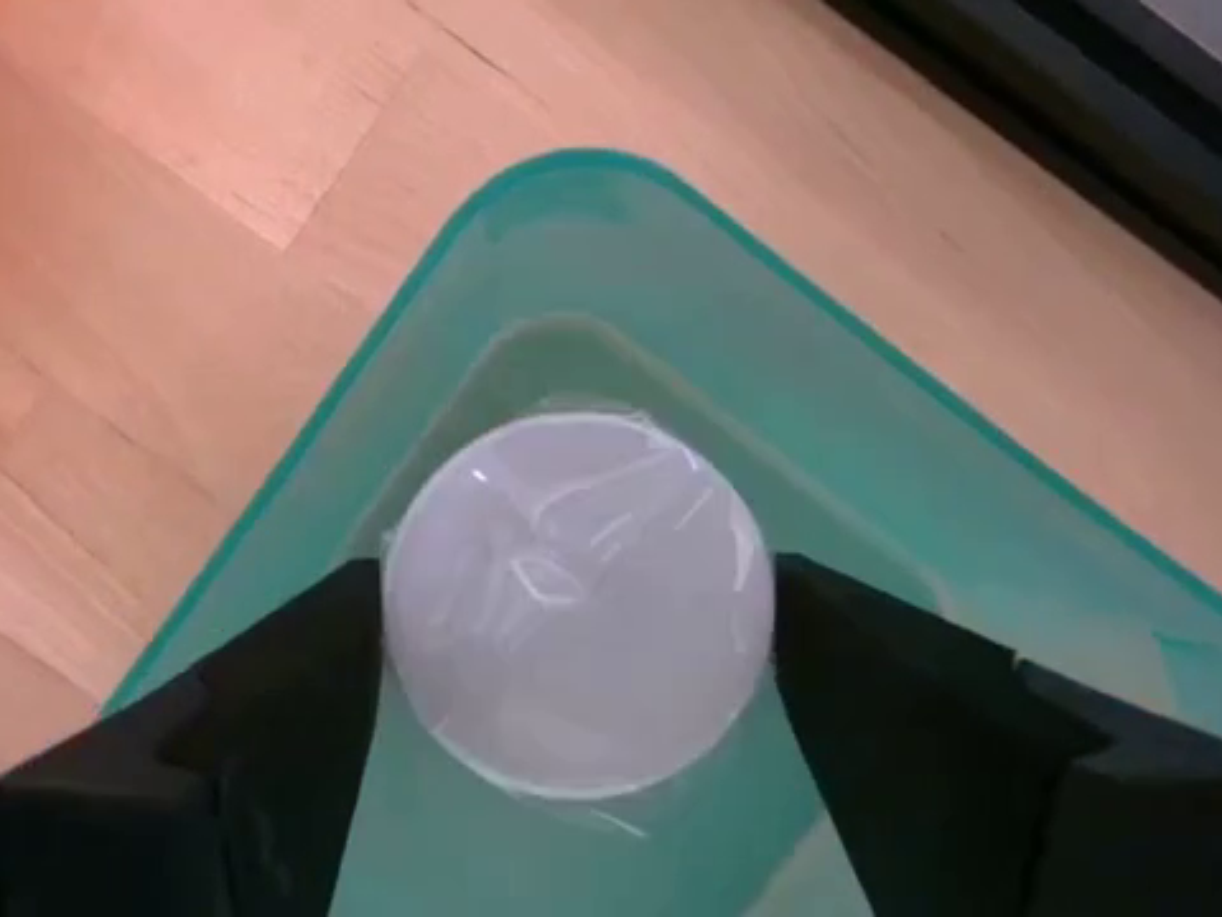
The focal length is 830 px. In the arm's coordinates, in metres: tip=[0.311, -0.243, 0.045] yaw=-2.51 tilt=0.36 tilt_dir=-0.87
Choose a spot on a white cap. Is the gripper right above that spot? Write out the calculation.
White cap: pixel (579, 582)
Where the gripper would land: (587, 596)
Error right in the image ~ -0.002 m
Error up in the image ~ 0.005 m
Image right, in the arm's axes = (cos(yaw), sin(yaw)) = (cos(-2.51), sin(-2.51)) = (-0.807, -0.590)
Image up, in the arm's axes = (-sin(yaw), cos(yaw)) = (0.590, -0.807)
Move = error right * image right + error up * image up = -0.002 * (-0.807, -0.590) + 0.005 * (0.590, -0.807) = (0.005, -0.003) m
New position = tip + move = (0.311, -0.243) + (0.005, -0.003) = (0.316, -0.246) m
Length of the move = sqrt(0.005**2 + (-0.003)**2) = 0.006 m
Lined up (within 0.02 m)? 0.006 < 0.02, so yes
